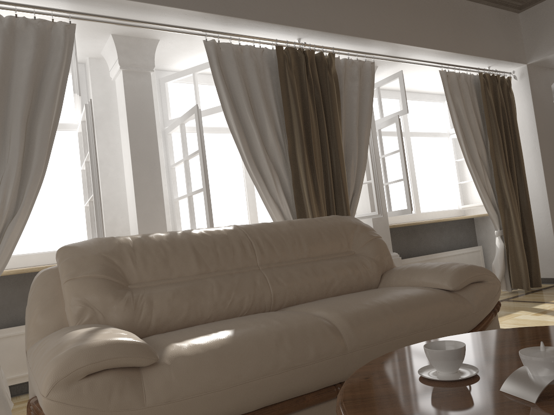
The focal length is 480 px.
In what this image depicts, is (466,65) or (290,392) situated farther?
(466,65)

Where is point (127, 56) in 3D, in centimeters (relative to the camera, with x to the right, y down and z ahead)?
(-103, -105, 332)

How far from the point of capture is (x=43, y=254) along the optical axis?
11.0 feet

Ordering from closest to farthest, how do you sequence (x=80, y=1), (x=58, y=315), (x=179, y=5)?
(x=58, y=315) → (x=80, y=1) → (x=179, y=5)

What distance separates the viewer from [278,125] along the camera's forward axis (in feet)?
11.5

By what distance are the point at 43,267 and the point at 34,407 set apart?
1656 mm

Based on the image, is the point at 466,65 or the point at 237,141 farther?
the point at 466,65

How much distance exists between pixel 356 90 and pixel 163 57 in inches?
61.4

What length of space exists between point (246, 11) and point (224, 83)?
1.66 feet

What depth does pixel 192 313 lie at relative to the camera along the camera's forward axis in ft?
6.88

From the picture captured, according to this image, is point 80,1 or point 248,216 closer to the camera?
point 80,1

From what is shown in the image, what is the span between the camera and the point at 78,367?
1.38 meters

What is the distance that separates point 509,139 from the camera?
4884 millimetres

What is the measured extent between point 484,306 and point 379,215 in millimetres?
1926

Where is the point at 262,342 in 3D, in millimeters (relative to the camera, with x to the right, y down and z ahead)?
(-53, 481, 1709)

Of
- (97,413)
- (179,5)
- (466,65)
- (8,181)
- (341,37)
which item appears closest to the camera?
(97,413)

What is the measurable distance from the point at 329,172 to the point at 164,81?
5.11 ft

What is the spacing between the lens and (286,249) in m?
2.51

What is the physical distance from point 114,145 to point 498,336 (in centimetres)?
294

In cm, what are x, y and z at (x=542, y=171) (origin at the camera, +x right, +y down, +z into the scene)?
(275, -37, 496)

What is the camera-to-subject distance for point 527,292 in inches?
183

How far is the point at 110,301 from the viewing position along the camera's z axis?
194 centimetres

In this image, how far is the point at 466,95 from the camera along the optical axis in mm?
4718
